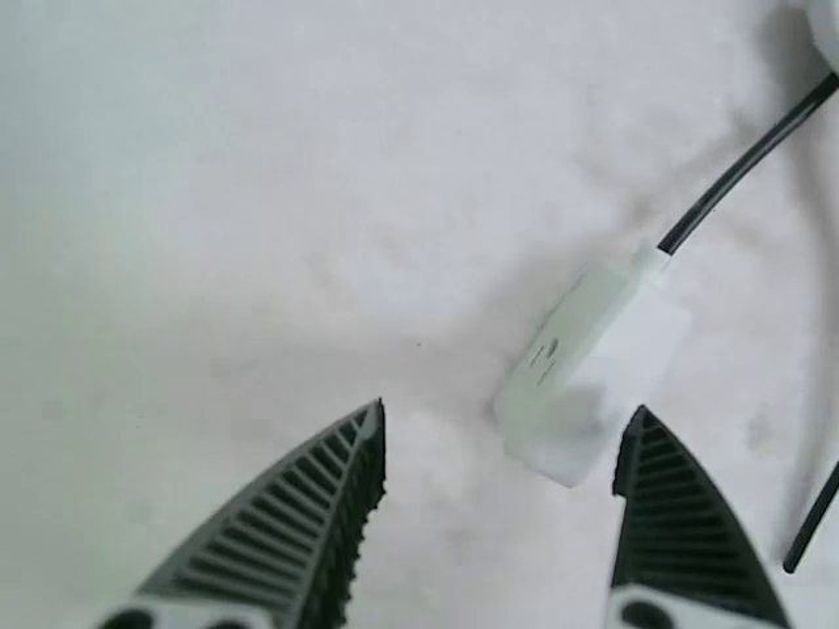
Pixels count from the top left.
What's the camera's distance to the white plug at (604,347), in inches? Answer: 5.5 inches
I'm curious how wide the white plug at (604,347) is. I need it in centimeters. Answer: 3.0 centimeters
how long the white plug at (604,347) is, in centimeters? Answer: 6.2 centimeters
